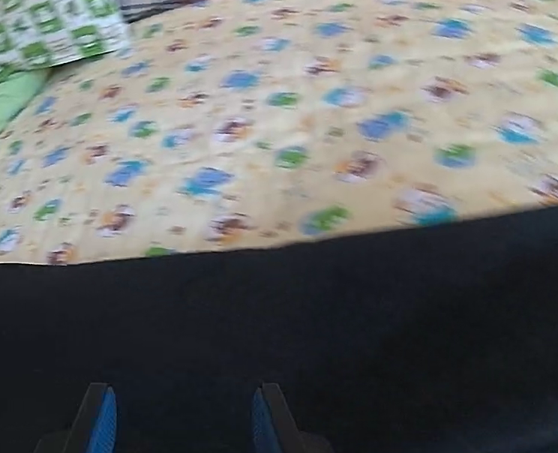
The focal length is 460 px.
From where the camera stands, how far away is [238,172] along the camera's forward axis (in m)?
0.329

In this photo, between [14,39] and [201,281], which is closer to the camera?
[201,281]

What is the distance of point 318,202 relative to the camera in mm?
276

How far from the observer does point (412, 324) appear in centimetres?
16.8

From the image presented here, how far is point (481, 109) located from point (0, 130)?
579mm

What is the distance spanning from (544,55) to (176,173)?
313 millimetres

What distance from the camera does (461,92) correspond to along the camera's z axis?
307 millimetres

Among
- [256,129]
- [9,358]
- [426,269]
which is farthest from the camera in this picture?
[256,129]

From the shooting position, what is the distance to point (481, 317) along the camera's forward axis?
15.9cm

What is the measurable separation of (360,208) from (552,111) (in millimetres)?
158

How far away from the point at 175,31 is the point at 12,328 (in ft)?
1.413

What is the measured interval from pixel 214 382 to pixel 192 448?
0.095 ft

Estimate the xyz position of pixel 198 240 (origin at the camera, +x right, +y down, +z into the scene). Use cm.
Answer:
(-5.0, 0.9, 28.6)

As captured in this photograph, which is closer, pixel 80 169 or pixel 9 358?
pixel 9 358

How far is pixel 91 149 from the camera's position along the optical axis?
40.8cm

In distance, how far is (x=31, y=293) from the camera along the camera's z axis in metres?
0.249

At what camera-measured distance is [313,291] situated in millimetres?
196

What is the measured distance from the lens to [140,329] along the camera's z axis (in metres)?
0.208

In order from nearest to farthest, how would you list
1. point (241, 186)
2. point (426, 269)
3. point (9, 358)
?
point (426, 269)
point (9, 358)
point (241, 186)

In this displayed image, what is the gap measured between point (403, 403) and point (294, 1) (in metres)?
0.468

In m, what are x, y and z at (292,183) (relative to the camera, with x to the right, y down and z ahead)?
(0.009, -0.028, 0.301)

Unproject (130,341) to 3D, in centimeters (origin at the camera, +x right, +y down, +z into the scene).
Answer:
(-6.9, 5.4, 20.4)

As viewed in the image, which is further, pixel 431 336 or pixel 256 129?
pixel 256 129
